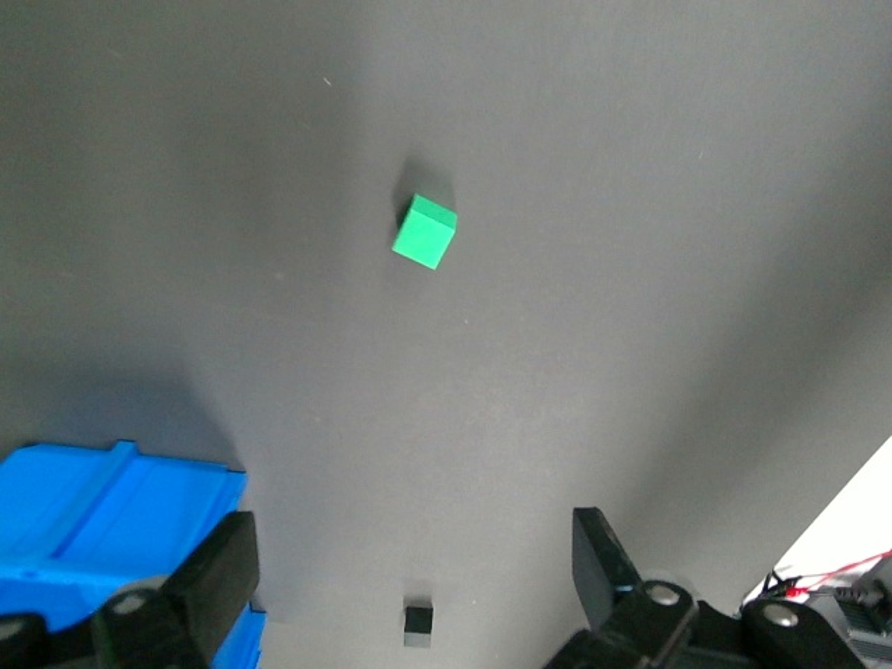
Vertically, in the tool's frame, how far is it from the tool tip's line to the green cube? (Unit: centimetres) 12 up
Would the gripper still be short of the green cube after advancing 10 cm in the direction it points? Yes
